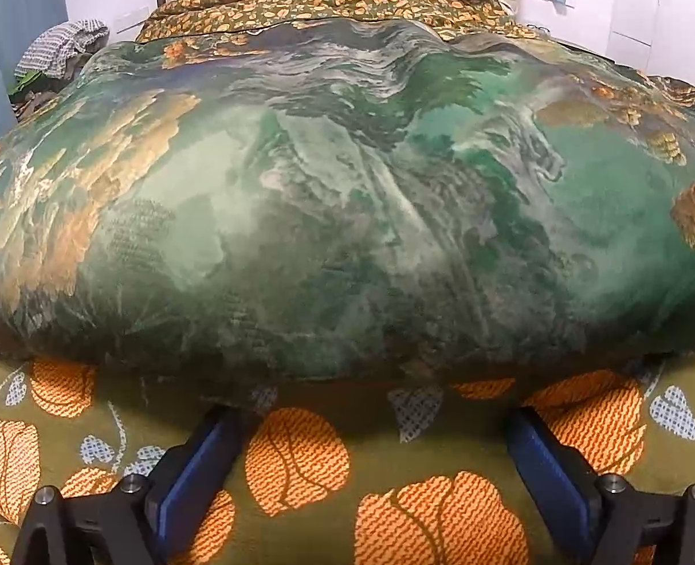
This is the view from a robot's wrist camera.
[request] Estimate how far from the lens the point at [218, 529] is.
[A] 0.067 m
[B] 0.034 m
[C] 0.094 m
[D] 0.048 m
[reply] [A] 0.067 m
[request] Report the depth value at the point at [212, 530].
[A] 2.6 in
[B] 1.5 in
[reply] [A] 2.6 in
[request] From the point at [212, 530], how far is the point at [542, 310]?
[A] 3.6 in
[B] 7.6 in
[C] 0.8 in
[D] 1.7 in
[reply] [A] 3.6 in
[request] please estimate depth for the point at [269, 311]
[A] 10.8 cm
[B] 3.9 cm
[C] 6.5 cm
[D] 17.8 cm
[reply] [C] 6.5 cm
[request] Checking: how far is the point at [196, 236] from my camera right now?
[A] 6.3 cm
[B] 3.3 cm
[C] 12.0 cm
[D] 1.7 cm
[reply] [A] 6.3 cm
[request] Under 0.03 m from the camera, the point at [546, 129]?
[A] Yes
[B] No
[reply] [B] No
